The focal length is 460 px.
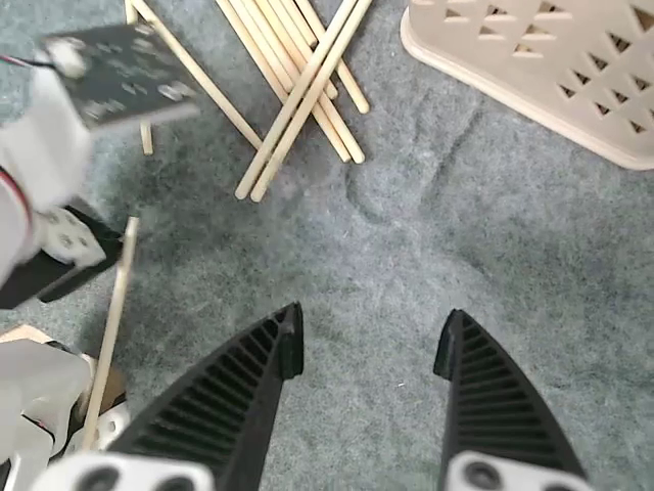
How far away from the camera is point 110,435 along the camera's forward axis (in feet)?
0.774

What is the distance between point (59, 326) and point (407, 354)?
191 mm

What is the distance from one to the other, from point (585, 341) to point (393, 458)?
10.9 cm

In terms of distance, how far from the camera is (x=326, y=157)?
23.8cm

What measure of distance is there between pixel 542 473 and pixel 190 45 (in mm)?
254

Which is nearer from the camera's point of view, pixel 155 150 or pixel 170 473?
pixel 170 473

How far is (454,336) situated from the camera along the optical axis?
11.9 centimetres

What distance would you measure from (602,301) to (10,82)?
0.339m

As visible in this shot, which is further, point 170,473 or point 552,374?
point 552,374

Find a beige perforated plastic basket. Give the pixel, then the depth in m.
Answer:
(542, 60), 0.183 m

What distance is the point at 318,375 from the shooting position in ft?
0.776

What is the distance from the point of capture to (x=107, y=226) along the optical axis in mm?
253

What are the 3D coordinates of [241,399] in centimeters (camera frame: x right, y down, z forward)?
(-2.0, 3.2, 9.6)

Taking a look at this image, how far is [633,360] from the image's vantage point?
21.7 cm

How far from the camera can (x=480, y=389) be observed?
98mm

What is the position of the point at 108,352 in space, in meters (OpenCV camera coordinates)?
(-0.118, 0.055, 0.239)

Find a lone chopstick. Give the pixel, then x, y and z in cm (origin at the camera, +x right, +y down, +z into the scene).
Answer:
(111, 316), at (-11.8, 3.7, 24.2)

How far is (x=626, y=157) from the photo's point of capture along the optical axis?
21.4 centimetres

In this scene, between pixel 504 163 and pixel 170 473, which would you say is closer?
pixel 170 473
